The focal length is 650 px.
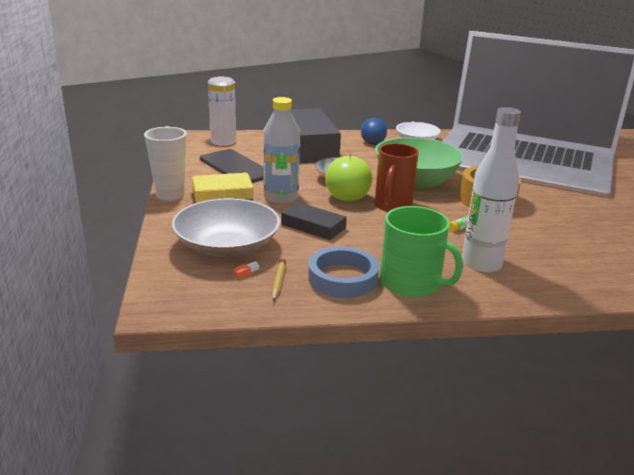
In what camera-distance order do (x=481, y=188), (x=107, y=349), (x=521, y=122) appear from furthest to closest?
1. (x=107, y=349)
2. (x=521, y=122)
3. (x=481, y=188)

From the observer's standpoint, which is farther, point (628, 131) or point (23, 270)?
point (628, 131)

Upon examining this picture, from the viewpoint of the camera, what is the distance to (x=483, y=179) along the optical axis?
0.88 m

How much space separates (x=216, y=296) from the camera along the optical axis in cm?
85.7

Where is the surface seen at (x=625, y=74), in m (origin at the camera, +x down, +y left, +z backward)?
(-0.330, -0.625, -1.312)

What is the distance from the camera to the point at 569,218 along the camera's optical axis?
3.626 ft

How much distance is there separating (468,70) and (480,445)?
2.798ft

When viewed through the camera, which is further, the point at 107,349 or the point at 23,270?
the point at 107,349

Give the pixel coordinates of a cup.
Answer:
(167,161)

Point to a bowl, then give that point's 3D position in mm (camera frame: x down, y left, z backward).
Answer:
[225,226], at (-17, 143, -1018)

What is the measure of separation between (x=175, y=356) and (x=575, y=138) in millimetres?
1128

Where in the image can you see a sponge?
(222,187)

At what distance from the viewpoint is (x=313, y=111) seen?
1386mm

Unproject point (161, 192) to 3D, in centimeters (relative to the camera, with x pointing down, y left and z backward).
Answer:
(-7.6, 26.3, -110.1)

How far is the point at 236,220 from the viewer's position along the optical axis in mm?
1024

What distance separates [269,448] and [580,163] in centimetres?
90.7

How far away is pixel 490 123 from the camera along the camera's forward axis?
144.5 cm

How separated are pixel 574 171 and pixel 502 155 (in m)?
0.47

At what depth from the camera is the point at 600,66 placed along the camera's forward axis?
52.17 inches

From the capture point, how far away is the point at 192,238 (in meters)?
0.97
